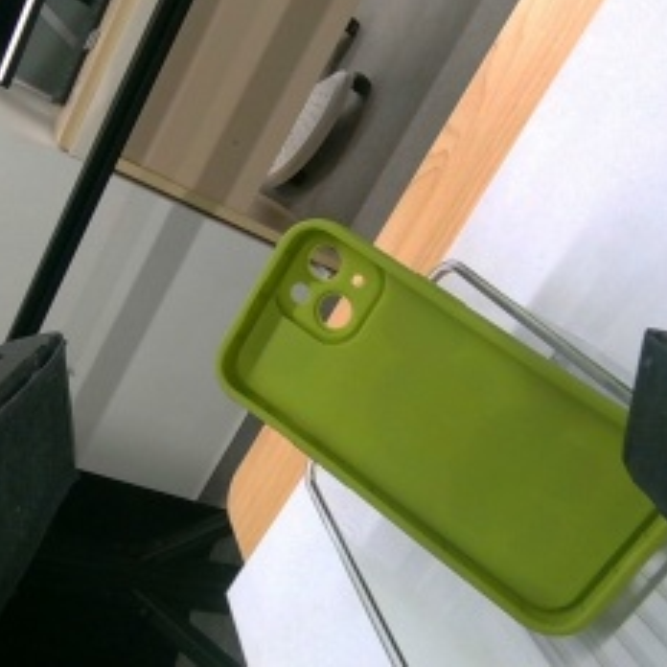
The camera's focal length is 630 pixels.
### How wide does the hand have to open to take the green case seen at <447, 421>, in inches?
Close to 2.9 in.

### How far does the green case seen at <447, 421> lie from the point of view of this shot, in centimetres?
Its depth is about 21.6 cm.

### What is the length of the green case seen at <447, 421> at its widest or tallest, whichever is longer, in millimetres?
Probably 155 mm.

